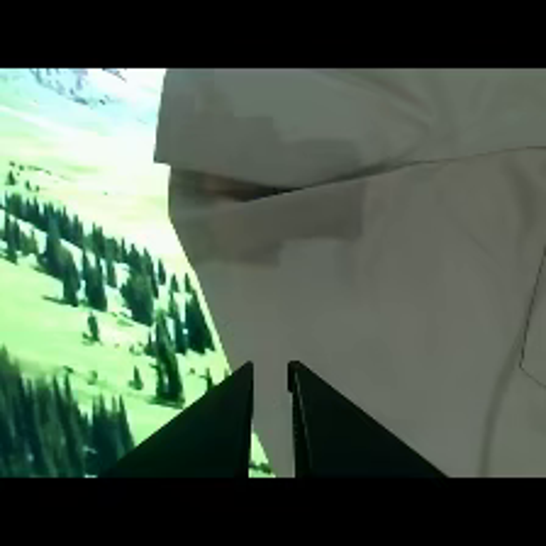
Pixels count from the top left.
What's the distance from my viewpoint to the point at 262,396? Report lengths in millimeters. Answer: 286 millimeters.
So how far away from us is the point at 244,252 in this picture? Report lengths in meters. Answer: Approximately 0.287 meters.
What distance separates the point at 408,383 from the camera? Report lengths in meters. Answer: That's 0.291 meters.
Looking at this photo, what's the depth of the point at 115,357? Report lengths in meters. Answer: The depth is 0.284 meters.
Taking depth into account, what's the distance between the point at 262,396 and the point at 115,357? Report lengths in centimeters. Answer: They're about 7.3 centimeters apart.
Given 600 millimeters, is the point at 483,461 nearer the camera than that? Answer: Yes.
